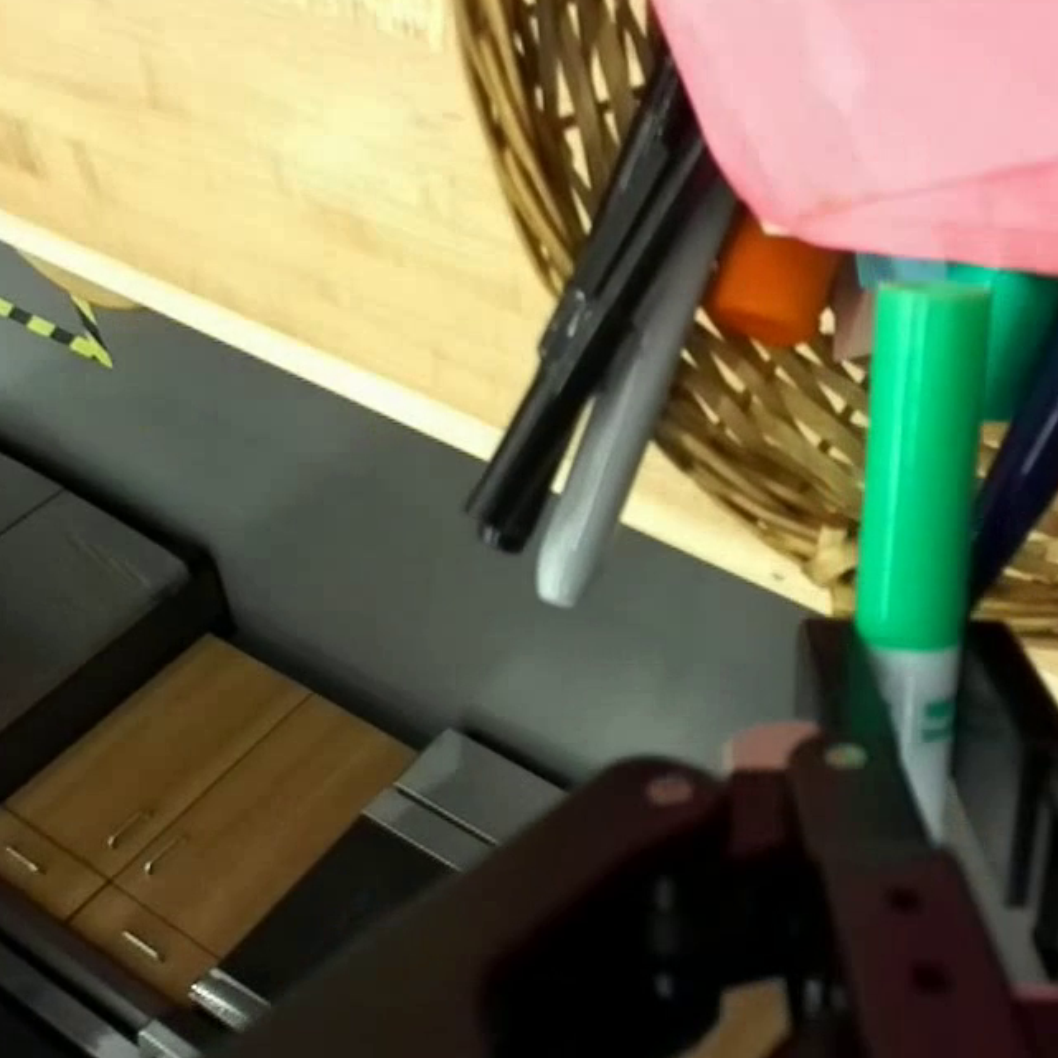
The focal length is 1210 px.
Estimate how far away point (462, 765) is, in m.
2.57
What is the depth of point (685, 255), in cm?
18.7
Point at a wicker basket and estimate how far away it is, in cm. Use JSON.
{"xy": [529, 32], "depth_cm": 18.9}
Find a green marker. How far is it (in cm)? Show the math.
Position in the image: (910, 606)
Endpoints: (860, 554), (967, 562)
Size in the image = √((967 - 860)² + (562 - 554)²) = 107 px
Physical size ≈ 1.3 cm
Distance = focal length · physical size / size in the image = 1210 · 1.3 / 107 = 14.7 cm
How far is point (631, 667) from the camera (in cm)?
218.6
